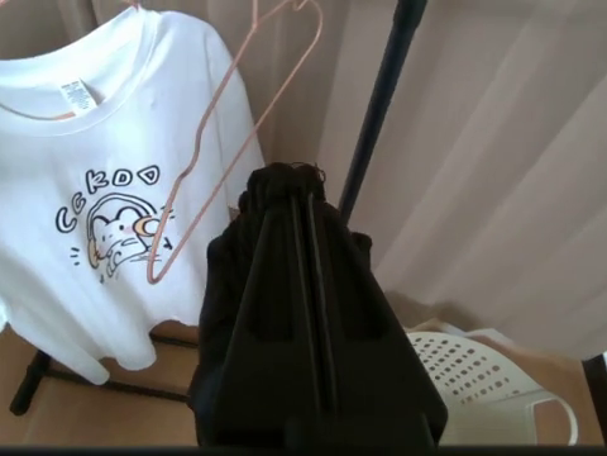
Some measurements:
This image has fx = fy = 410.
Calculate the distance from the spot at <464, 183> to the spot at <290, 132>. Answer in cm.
36.1

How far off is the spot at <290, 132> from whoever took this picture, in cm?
81.7

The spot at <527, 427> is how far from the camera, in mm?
1032

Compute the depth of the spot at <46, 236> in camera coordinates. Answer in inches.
21.1

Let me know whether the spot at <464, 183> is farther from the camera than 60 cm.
yes

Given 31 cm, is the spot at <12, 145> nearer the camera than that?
no

